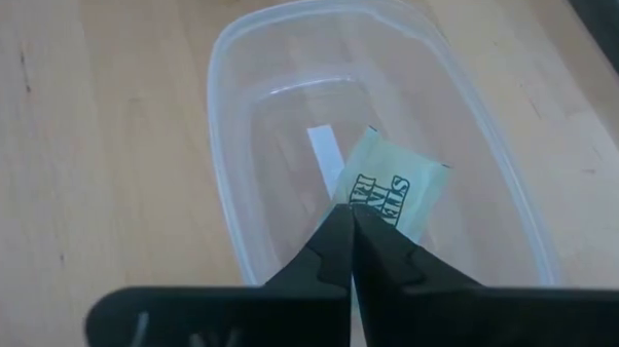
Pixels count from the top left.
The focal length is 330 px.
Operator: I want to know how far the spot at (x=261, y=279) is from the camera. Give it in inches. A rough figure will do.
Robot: 5in
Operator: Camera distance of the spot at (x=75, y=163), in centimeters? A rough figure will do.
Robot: 15cm
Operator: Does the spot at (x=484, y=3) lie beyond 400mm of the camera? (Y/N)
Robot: N
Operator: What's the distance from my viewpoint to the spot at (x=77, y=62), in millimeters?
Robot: 161mm
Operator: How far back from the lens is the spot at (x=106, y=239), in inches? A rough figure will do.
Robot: 5in
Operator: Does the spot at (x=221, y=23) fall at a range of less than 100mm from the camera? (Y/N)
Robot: N
